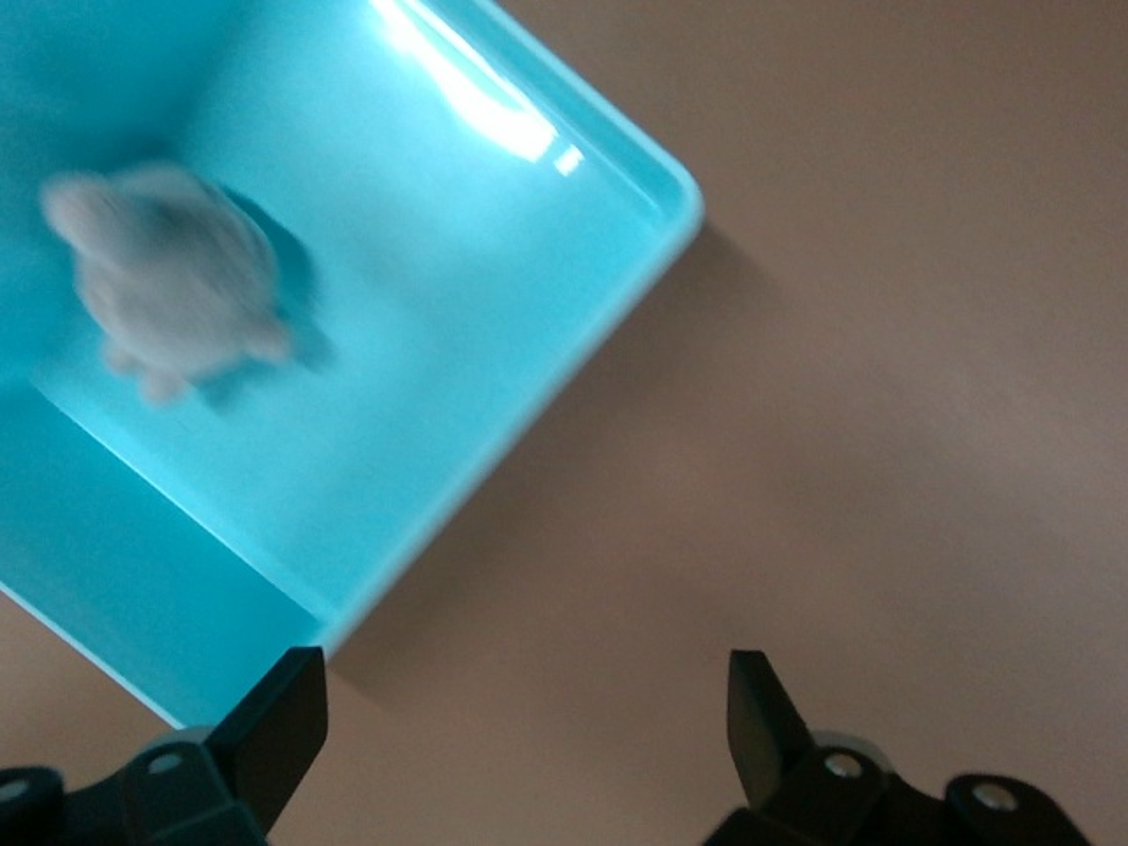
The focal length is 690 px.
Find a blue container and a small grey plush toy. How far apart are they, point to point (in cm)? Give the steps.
Blue container: pixel (467, 219), depth: about 32.4 cm
Small grey plush toy: pixel (173, 268), depth: about 28.3 cm
Offset across the image: about 12.1 cm
Depth offset = 32.4 - 28.3 = 4.1 cm
Straight-line distance = sqrt(offset across the image^2 + depth offset^2) = sqrt(12.1^2 + 4.1^2) = 12.8 cm
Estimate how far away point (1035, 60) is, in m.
0.28
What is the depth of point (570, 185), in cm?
31.4
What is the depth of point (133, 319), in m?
0.29
